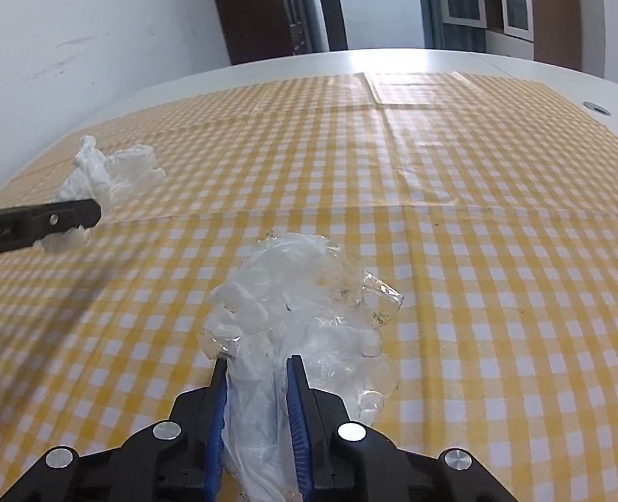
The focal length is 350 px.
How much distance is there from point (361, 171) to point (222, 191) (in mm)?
143

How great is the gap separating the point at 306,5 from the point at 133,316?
3.199 meters

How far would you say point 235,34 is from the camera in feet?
6.925

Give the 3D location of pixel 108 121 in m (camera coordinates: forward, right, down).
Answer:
(0.782, -0.513, -0.361)

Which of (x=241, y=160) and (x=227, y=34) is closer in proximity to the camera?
(x=241, y=160)

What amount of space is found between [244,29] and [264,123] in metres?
2.132

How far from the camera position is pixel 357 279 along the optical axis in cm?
15.0

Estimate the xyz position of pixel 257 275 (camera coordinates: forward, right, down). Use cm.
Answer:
(13.4, -2.0, 0.9)

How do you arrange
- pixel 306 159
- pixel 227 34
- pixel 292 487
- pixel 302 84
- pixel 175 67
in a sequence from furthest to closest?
pixel 227 34 → pixel 175 67 → pixel 302 84 → pixel 306 159 → pixel 292 487

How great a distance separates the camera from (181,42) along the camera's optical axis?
1.559 m

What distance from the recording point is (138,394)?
0.181m

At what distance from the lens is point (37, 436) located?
154 millimetres

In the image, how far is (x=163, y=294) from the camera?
248 millimetres

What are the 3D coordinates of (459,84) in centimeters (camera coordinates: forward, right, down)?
(58.9, 29.9, -32.5)

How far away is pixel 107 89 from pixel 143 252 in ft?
3.656

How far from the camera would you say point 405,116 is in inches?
18.19

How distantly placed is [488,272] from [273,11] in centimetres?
249.3

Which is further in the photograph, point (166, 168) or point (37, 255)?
point (166, 168)

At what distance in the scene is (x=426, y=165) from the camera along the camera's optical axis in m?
0.346

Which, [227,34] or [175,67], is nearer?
[175,67]

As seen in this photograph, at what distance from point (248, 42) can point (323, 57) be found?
63.87 inches

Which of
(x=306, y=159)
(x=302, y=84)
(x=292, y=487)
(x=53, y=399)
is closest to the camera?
(x=292, y=487)

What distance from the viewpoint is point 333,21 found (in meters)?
2.781
